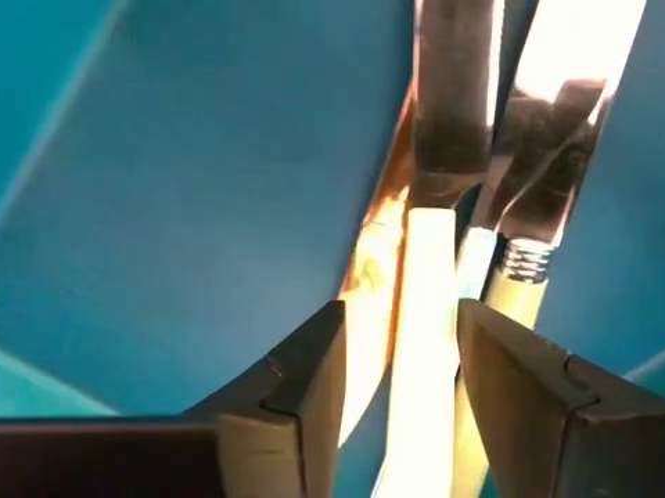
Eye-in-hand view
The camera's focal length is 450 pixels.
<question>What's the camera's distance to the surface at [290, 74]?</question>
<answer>around 0.101 m</answer>
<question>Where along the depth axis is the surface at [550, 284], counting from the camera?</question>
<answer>around 0.121 m</answer>
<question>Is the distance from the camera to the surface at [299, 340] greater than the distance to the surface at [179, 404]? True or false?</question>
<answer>false</answer>
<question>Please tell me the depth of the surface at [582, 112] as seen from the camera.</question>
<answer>around 0.092 m</answer>
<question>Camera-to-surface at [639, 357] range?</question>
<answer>around 0.130 m</answer>
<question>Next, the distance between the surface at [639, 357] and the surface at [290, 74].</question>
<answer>around 0.129 m</answer>
